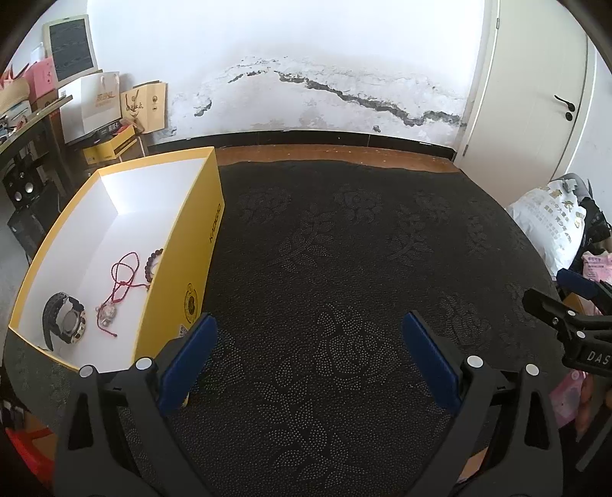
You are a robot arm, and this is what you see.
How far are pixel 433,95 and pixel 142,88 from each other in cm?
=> 198.6 cm
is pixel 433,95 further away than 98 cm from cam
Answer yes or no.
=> yes
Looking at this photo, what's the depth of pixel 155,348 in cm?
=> 13.4 cm
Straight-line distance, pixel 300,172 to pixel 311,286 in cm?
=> 26.5 cm
